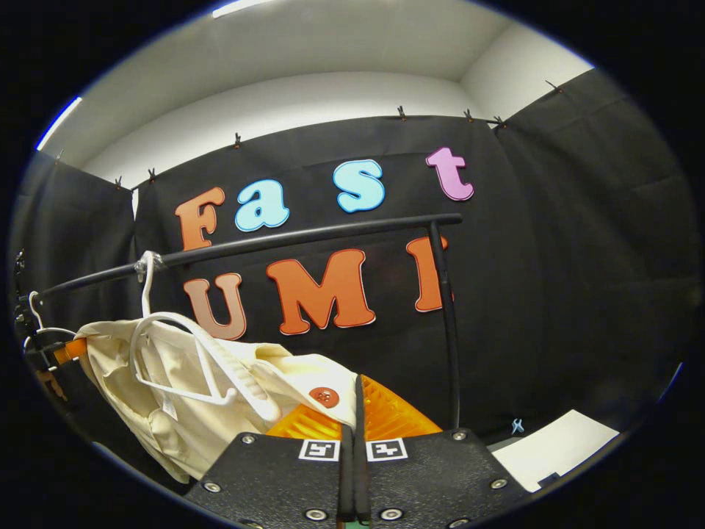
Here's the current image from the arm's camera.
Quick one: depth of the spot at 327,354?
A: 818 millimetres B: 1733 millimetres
A
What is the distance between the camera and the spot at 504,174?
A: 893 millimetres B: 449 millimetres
A
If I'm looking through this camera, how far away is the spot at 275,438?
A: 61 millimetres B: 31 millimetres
A
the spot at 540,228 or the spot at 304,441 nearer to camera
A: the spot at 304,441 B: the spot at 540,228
A
